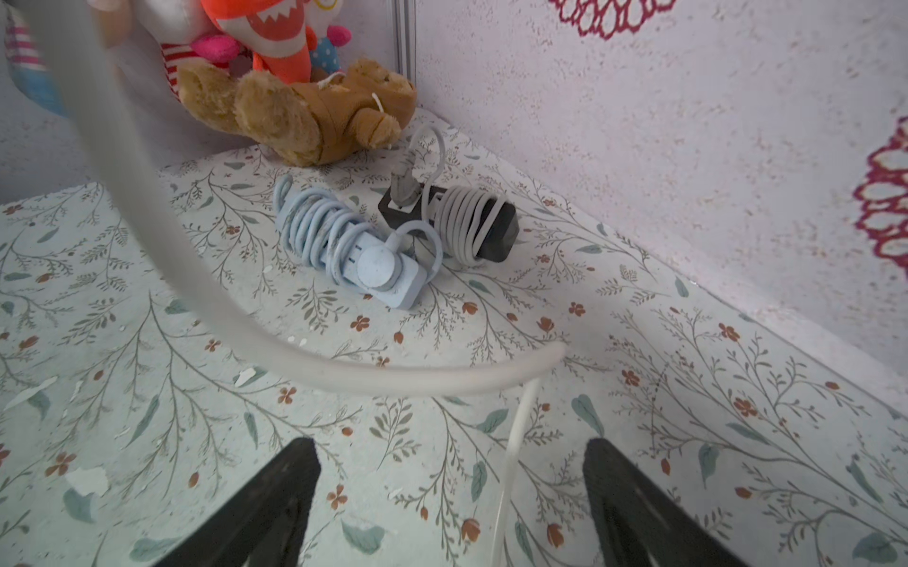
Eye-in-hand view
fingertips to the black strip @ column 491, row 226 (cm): 24
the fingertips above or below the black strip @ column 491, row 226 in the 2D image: below
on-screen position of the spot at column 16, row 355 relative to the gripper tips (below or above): above
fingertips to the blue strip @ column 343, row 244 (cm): 23
